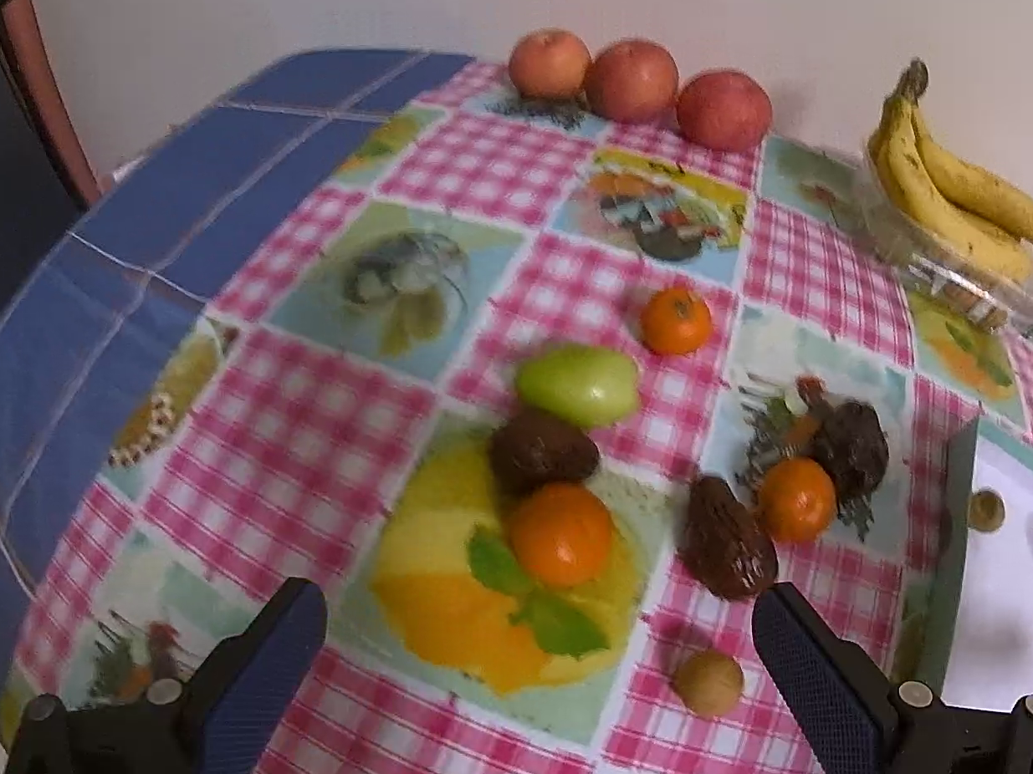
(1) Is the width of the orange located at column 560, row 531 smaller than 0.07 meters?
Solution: yes
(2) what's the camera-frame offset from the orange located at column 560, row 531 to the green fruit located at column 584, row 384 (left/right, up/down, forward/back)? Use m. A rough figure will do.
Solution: right: 0.01 meters; up: 0.05 meters; forward: 0.03 meters
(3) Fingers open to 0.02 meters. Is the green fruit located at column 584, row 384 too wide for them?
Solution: yes
